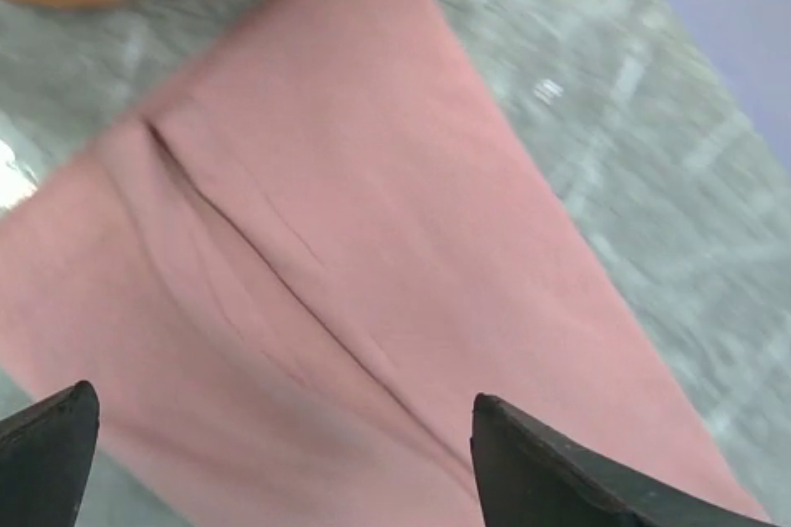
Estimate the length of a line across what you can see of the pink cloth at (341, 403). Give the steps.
Actual size ≈ 23.9 cm
Edges: (198, 526), (564, 214)
Size in the image = √((564 − 198)² + (526 − 214)²) = 481 px
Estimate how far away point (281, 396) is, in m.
0.288
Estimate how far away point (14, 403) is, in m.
0.245
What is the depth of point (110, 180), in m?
0.249
